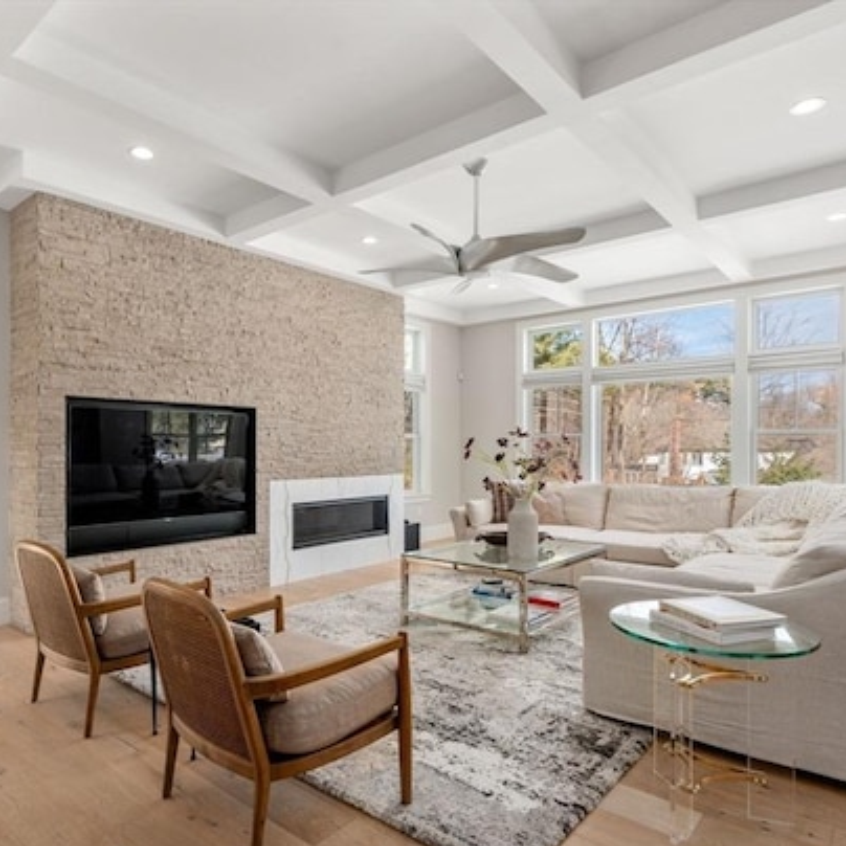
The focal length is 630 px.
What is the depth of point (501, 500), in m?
5.930
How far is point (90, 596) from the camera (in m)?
2.779
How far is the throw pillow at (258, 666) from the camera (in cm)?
185.8
